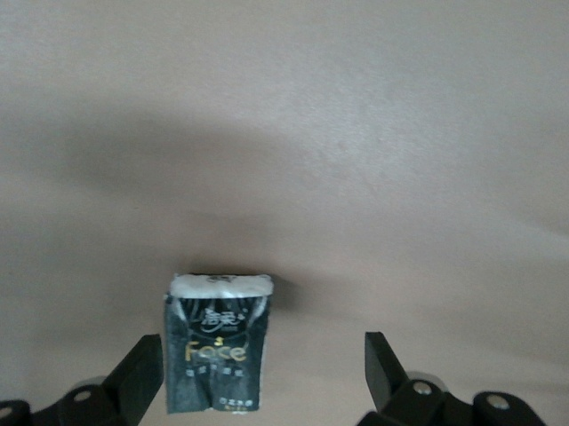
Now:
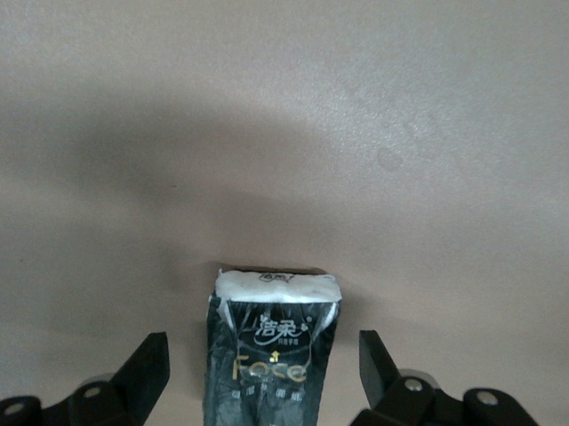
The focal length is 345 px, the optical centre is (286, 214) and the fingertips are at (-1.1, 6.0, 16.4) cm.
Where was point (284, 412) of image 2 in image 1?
[230, 386]
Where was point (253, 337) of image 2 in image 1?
[200, 326]
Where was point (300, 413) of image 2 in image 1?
[244, 386]
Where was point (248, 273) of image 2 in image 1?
[198, 276]
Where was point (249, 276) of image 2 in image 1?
[199, 278]
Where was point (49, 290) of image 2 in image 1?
[36, 294]
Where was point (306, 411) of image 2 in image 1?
[248, 385]
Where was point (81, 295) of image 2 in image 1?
[63, 297]
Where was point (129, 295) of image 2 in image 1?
[104, 295]
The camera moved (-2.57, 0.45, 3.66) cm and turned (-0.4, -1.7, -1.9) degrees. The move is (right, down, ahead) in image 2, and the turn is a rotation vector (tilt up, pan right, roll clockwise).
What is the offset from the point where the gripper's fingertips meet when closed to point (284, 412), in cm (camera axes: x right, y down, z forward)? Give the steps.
In image 1: (230, 386)
Lens distortion: small
Corrected for the turn = (230, 386) rotated by (0.4, 1.7, 1.9) degrees = (235, 380)
Parallax in x = 235 - 284 = -49 px
Pixels from centre = 235 - 286 = -51 px
Depth = (focal length * move right - pixels from centre * move ahead) / parallax = (345 * (-2.57) - (-51) * 3.66) / (-49) = (-886.65 - (-186.66)) / (-49) = -699.99 / (-49) = 14.3 cm
Right of the camera = (x - centre x) * depth / focal length = (284 - 286) * 14.3 / 345 = -0.1 cm
Down from the camera = (y - centre y) * depth / focal length = (412 - 214) * 14.3 / 345 = 8.2 cm
From the fingertips = (right, down, depth) - fingertips = (-0.1, 8.2, 14.3) - (-1.1, 6.0, 16.4) = (1.0, 2.2, -2.1) cm
Would closing now pinch that exact spot? no
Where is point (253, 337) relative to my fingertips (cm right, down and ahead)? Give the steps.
In image 1: (200, 326)
Lens distortion: small
Corrected for the turn = (200, 326) rotated by (0.4, 1.7, 1.9) degrees = (207, 320)
Parallax in x = 207 - 253 = -46 px
Pixels from centre = 207 - 286 = -79 px
Depth = (focal length * move right - pixels from centre * move ahead) / parallax = (345 * (-2.57) - (-79) * 3.66) / (-46) = (-886.65 - (-289.14)) / (-46) = -597.51 / (-46) = 13.0 cm
Right of the camera = (x - centre x) * depth / focal length = (253 - 286) * 13.0 / 345 = -1.2 cm
Down from the camera = (y - centre y) * depth / focal length = (337 - 214) * 13.0 / 345 = 4.6 cm
From the fingertips = (right, down, depth) - fingertips = (-1.2, 4.6, 13.0) - (-1.1, 6.0, 16.4) = (-0.1, -1.4, -3.4) cm
Would closing now pinch that exact spot? maybe
